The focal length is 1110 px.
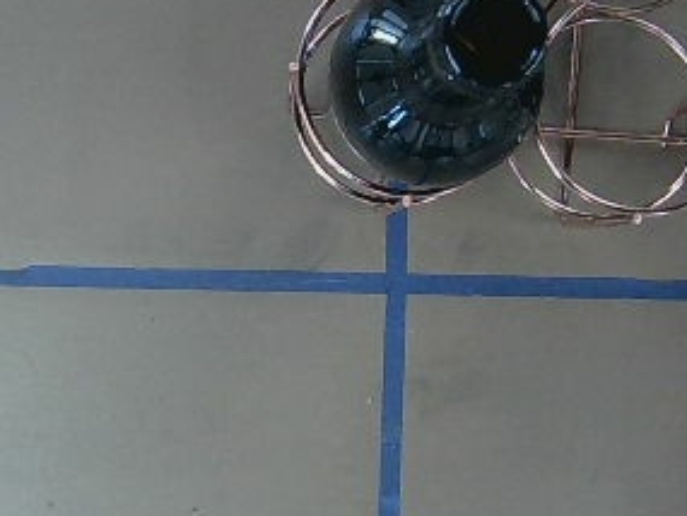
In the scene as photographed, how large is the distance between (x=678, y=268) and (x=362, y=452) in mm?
172

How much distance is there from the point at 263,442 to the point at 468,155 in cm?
21.7

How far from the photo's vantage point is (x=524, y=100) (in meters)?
0.360

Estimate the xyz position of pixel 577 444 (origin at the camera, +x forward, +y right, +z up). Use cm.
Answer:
(53.3, 11.1, -8.9)

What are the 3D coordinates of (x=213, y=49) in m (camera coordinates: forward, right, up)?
(0.526, -0.062, 0.098)

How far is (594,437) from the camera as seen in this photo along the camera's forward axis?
1.749 ft

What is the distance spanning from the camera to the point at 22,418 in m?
0.521

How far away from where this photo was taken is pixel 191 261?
525 mm

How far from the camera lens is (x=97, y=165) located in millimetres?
523

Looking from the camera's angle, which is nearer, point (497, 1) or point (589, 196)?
point (497, 1)

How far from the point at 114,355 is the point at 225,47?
15.5cm

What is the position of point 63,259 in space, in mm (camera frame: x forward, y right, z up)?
(522, -133, -1)

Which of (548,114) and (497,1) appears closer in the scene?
(497,1)

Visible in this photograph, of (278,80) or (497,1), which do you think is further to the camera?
(278,80)

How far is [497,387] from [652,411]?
7.4cm

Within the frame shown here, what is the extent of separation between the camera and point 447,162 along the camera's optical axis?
0.364m

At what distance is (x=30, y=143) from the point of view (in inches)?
20.54

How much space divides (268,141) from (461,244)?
0.103 m

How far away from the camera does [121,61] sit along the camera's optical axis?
524 mm

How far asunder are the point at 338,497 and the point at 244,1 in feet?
0.785

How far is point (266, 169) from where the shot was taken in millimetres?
527
